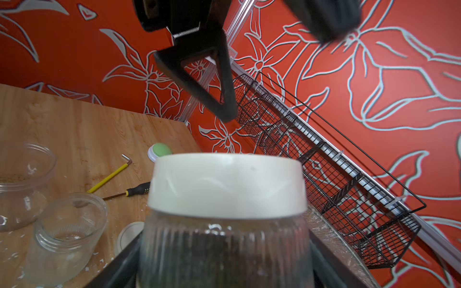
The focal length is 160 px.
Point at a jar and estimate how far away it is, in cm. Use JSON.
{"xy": [226, 232], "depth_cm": 5.6}
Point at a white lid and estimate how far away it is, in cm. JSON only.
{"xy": [210, 185], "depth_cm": 6.0}
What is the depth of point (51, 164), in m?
0.270
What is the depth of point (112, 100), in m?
0.680
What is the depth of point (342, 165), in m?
0.442
